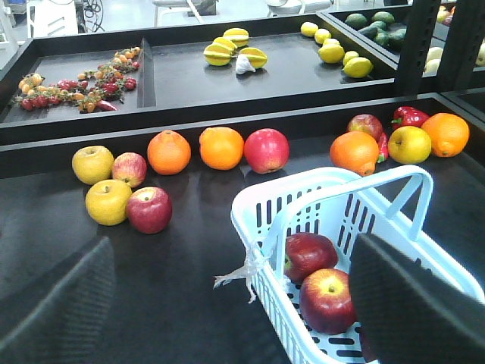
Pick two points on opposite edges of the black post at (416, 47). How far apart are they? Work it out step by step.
True size ≈ 5.3 cm
Opposite edges: (404, 44), (427, 50)
Apparent size = √((427 − 404)² + (50 − 44)²) = 24 px
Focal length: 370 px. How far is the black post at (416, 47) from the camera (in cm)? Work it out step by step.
Depth = focal length × true size ÷ apparent size = 370 × 5.3 ÷ 24 = 81.7 cm
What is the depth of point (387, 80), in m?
0.978
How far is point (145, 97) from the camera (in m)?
1.058
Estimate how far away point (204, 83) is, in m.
1.198
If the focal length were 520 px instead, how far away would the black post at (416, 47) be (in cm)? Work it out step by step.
Depth = focal length × true size ÷ apparent size = 520 × 5.3 ÷ 24 = 114.8 cm
